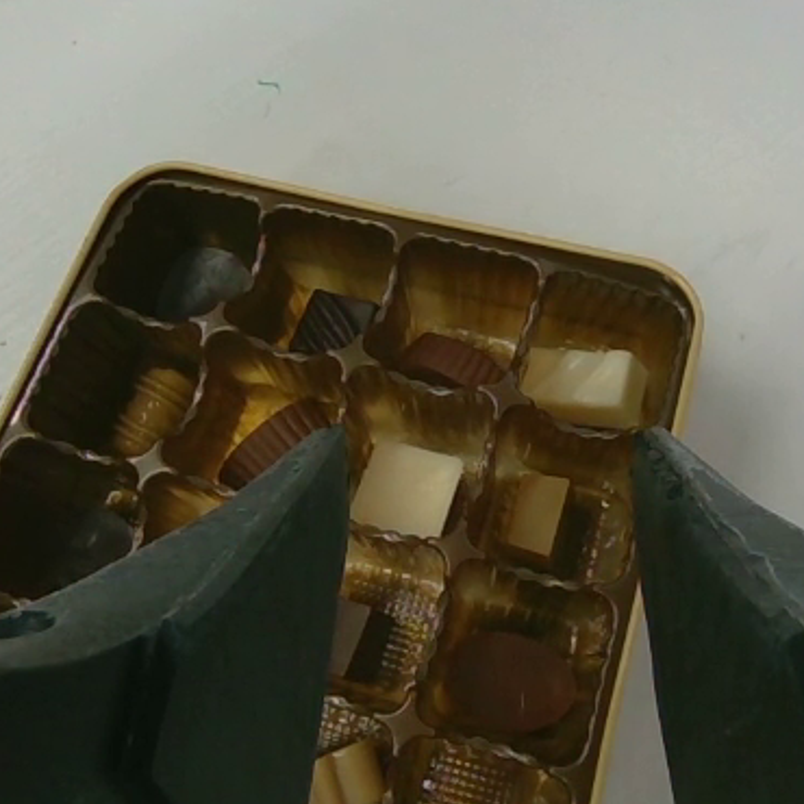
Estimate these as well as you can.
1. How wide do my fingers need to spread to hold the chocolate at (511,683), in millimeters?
Around 34 mm, I'd say.
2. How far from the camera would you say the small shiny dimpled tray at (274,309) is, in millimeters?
That's 288 mm.
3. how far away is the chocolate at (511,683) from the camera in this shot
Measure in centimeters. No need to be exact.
Looks like 25 cm.
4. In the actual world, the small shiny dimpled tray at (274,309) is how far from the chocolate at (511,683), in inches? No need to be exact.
Roughly 5 in.
